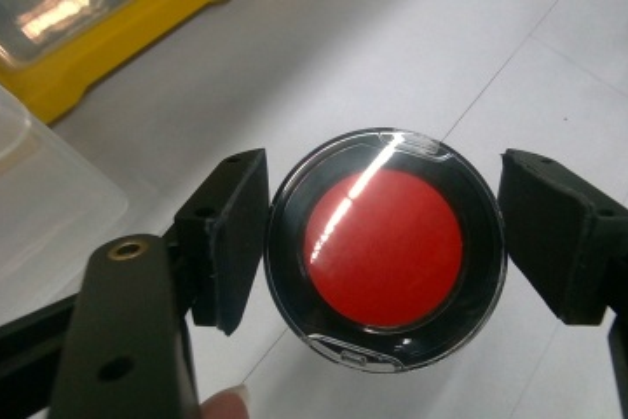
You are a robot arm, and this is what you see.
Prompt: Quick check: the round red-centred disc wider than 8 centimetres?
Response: Nope

